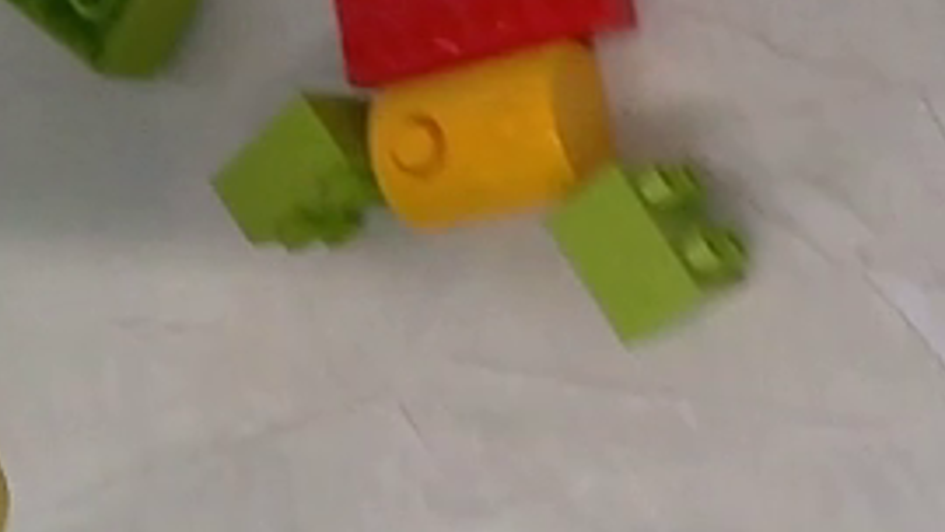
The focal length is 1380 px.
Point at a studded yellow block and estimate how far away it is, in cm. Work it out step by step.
Position in the image: (491, 138)
Endpoints: (374, 167), (602, 110)
Span in pixels = √((602 - 374)² + (167 - 110)²) = 235 px
Physical span ≈ 5.0 cm
Depth = focal length · physical span / span in pixels = 1380 · 5.0 / 235 = 29.4 cm
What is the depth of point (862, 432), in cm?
28.4
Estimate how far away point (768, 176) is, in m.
0.288
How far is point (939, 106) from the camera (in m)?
0.273
